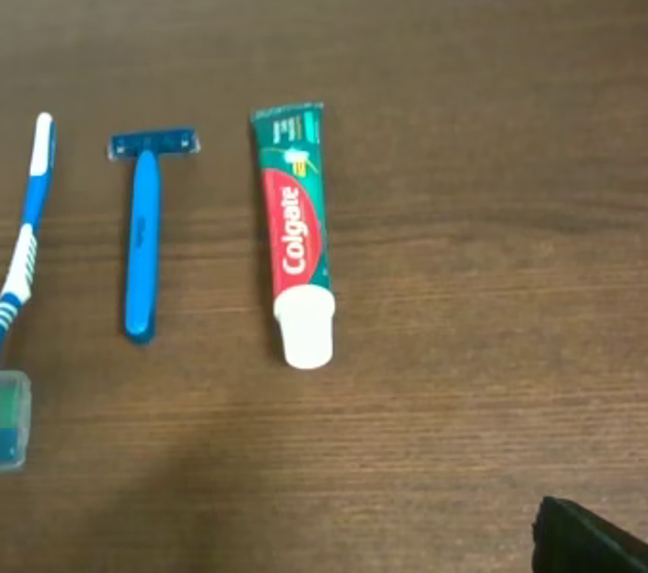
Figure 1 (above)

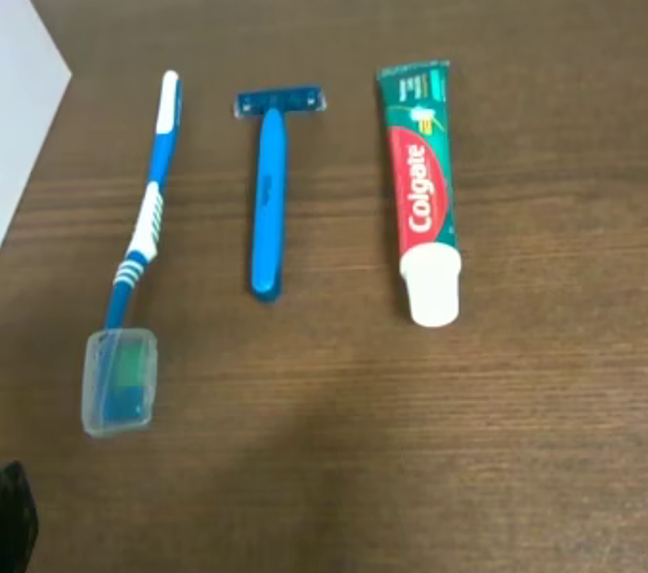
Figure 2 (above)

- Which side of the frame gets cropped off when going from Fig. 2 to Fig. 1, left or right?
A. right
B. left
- B
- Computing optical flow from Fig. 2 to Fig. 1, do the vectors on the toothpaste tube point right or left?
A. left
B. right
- A
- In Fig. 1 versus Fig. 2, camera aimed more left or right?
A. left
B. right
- B
